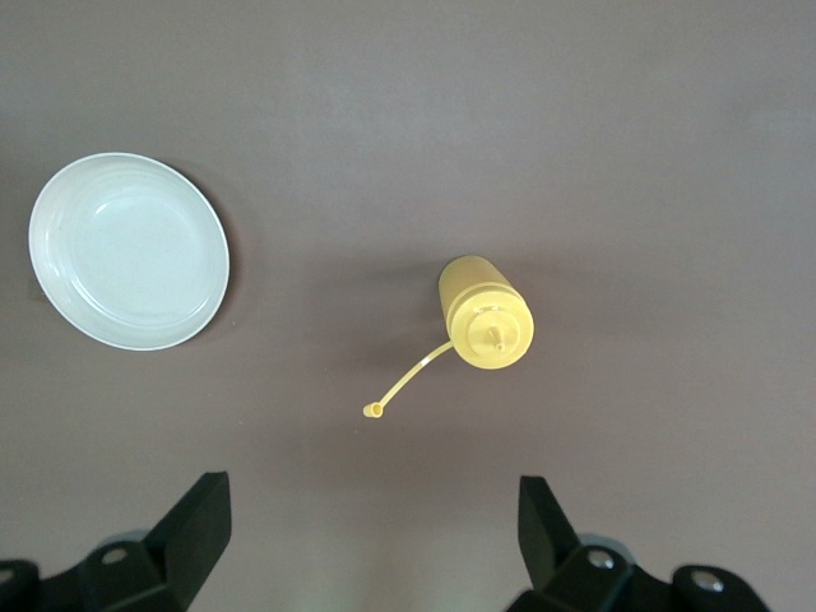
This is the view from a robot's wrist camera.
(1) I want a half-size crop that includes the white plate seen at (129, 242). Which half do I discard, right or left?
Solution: Right
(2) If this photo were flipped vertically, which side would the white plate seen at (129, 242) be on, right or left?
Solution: Left
